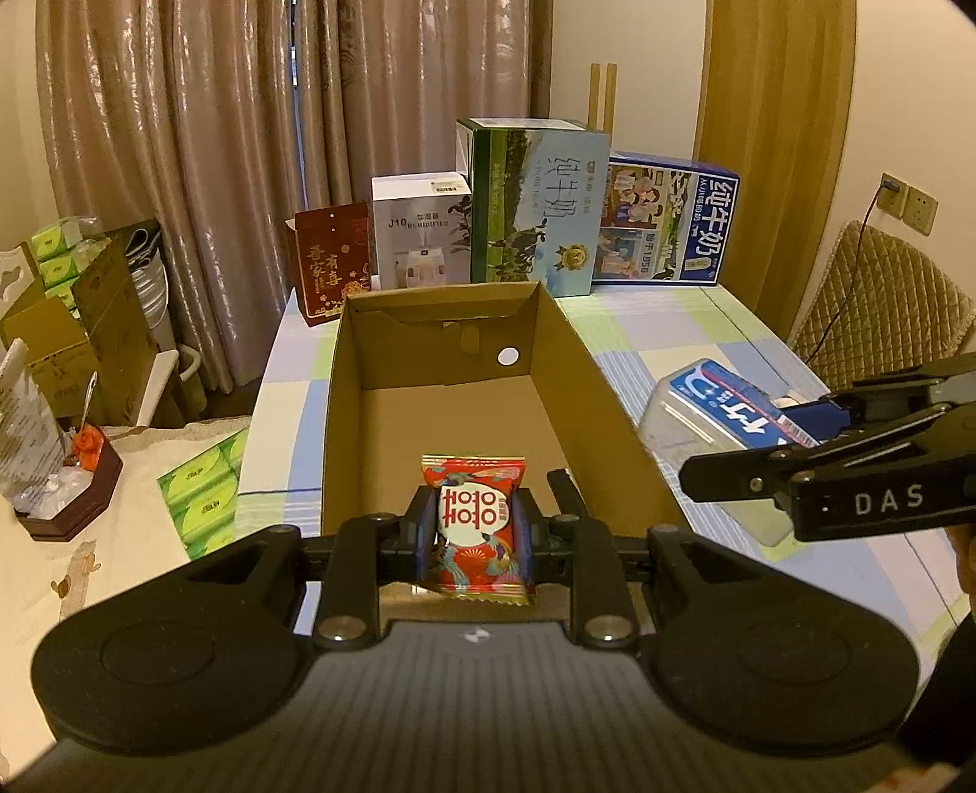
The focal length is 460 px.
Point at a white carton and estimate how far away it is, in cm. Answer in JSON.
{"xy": [421, 213], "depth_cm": 58.3}
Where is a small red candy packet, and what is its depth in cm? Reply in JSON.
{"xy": [476, 560], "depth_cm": 12.9}
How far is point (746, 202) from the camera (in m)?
0.80
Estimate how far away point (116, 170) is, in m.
1.10
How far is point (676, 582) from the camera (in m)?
0.07
